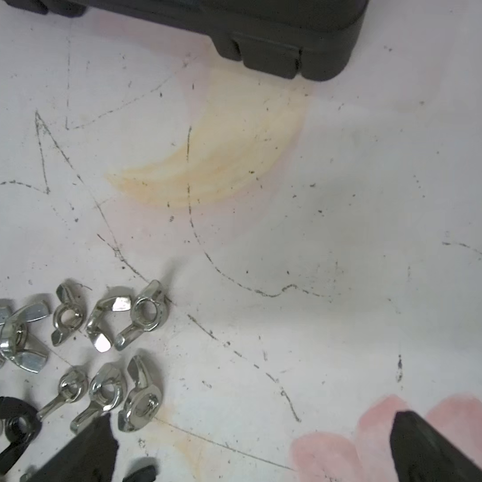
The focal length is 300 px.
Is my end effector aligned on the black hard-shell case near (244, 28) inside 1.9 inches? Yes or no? No
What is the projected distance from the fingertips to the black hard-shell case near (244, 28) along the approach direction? 9.8 centimeters
